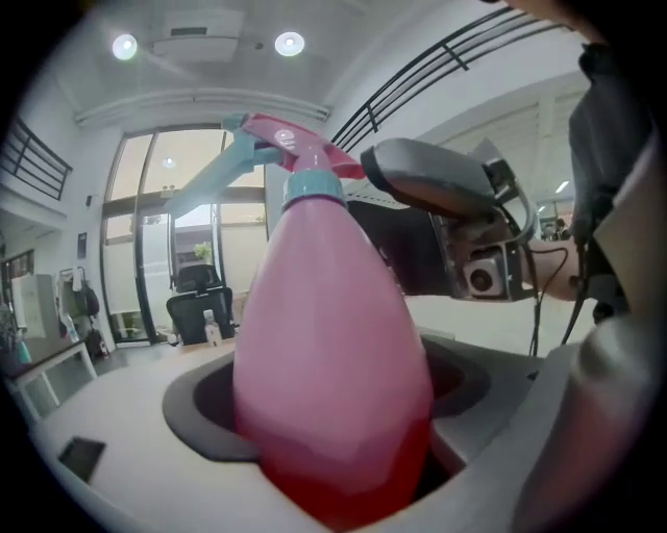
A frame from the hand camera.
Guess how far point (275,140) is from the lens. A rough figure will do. 10 cm
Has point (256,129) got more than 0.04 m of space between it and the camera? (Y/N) Y
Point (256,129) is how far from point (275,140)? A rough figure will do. 2 cm
